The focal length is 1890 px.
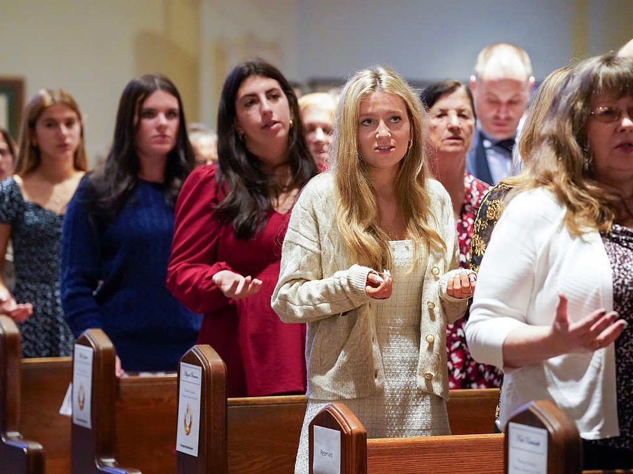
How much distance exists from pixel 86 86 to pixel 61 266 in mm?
7280

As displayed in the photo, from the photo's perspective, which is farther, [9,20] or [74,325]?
[9,20]

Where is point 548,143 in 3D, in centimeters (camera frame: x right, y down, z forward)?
(40, -16, 328)

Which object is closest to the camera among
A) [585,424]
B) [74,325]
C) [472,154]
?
[585,424]

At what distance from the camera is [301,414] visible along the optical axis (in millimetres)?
4617

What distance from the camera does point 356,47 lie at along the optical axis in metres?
13.0

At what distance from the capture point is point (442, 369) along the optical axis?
154 inches

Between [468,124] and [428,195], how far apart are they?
1643 mm

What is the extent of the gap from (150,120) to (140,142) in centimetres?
8

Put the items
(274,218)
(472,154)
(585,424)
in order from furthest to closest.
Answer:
(472,154), (274,218), (585,424)

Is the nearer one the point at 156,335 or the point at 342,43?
the point at 156,335

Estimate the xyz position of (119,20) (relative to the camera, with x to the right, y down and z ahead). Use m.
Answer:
(-1.38, -1.51, 13.23)

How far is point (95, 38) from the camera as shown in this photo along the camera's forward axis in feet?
43.3

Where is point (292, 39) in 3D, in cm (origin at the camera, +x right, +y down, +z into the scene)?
(-17, -138, 1323)

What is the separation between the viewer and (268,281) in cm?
471

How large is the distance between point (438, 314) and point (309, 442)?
0.63 meters

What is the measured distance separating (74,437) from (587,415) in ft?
7.05

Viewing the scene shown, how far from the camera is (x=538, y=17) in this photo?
12.5 metres

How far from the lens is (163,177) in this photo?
624 centimetres

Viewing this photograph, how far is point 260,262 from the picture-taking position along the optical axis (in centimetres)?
477

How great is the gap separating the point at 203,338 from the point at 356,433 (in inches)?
72.4

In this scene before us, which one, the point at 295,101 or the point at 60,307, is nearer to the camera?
the point at 295,101

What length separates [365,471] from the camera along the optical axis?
3123 millimetres
